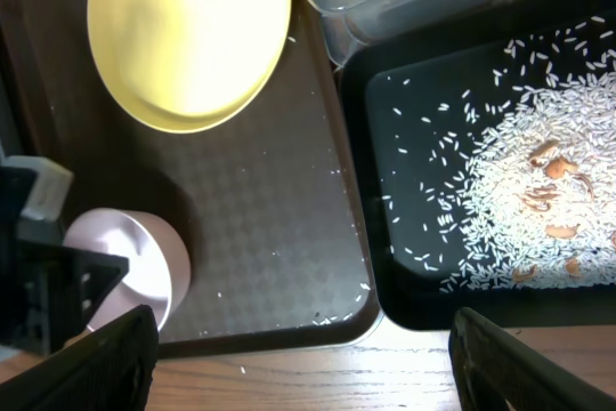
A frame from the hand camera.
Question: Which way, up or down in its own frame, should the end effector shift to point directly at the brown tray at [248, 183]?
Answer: down

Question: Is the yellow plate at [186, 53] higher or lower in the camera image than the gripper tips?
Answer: higher

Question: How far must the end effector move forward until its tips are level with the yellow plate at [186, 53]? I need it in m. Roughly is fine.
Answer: 0.26 m

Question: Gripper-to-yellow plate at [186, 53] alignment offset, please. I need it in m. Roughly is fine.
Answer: 0.10 m to the left, 0.06 m up

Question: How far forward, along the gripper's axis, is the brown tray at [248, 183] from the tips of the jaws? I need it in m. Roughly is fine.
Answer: 0.22 m

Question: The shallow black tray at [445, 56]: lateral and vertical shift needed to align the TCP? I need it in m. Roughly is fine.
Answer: 0.10 m to the right, 0.06 m up

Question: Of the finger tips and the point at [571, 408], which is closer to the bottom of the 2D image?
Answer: the point at [571, 408]

